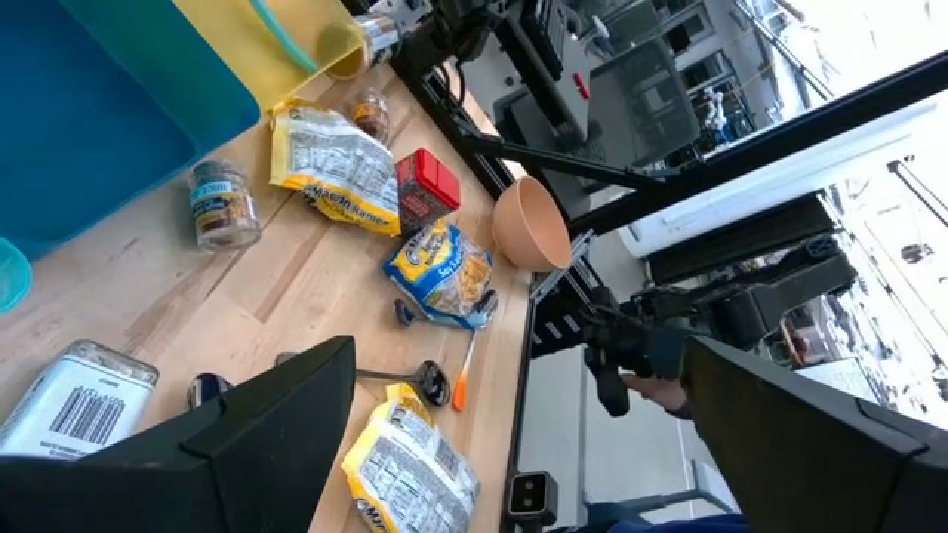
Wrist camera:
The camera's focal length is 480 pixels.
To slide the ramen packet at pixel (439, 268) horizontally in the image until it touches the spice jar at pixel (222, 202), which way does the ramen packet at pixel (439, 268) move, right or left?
left
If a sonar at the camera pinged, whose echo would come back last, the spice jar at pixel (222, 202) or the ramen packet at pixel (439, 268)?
the ramen packet
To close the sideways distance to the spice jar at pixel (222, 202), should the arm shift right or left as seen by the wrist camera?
left
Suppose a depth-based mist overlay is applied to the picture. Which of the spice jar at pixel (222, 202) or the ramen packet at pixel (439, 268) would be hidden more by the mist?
the ramen packet
